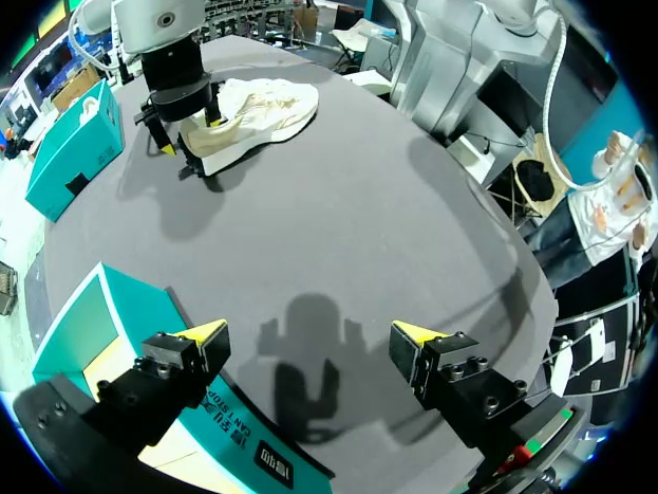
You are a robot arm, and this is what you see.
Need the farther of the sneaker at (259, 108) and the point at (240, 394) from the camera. sneaker at (259, 108)
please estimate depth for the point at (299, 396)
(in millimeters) 241
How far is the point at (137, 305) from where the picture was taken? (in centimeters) 16.1
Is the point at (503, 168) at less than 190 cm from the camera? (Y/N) Y.
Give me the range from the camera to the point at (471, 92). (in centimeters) 53.1
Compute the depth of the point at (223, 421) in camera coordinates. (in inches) 5.9
